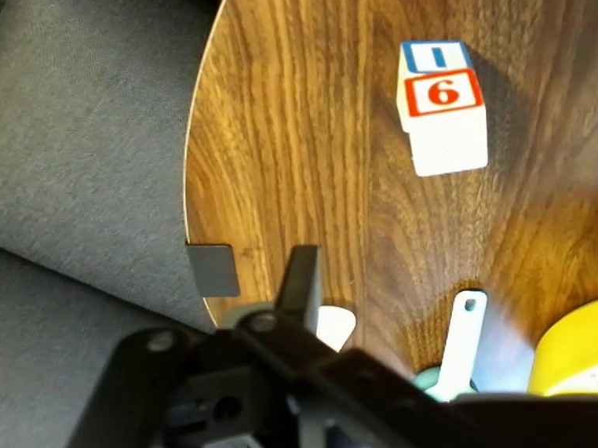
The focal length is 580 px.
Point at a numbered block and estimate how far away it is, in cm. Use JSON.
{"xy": [445, 107], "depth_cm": 22.7}
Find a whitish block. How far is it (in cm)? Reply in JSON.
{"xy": [428, 57], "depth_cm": 25.3}
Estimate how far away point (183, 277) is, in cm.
131.2
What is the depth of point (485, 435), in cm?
7.6
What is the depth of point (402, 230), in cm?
35.1
